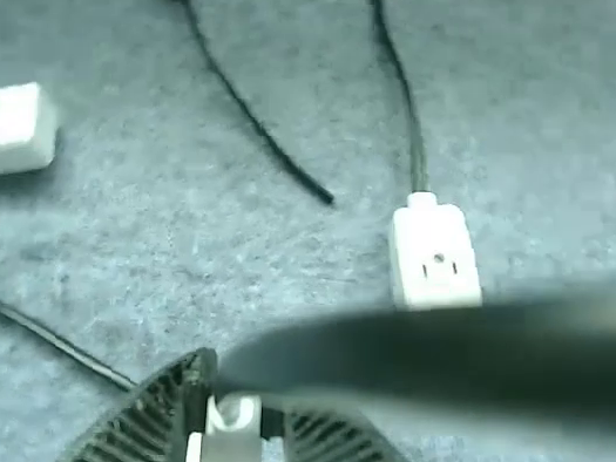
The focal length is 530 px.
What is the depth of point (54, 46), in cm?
25.7
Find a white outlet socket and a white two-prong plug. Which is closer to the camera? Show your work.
White outlet socket: pixel (432, 262), depth ~ 21.0 cm
White two-prong plug: pixel (229, 461), depth ~ 11.1 cm
Comparison: 11.1 < 21.0
Closer: white two-prong plug
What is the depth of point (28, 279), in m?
0.221
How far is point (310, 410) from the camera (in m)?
0.106
